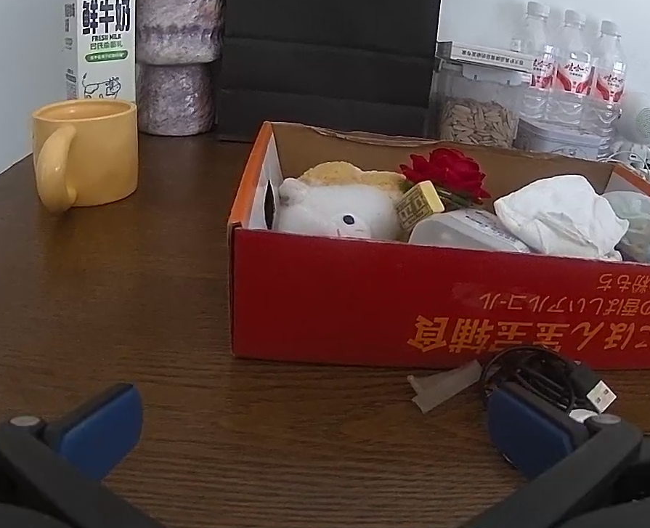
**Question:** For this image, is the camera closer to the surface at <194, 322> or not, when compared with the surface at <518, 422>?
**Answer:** No

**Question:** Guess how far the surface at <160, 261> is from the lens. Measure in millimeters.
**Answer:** About 354 mm

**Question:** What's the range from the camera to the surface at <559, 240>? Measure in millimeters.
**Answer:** About 310 mm

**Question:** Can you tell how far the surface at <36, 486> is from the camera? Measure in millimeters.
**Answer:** About 68 mm

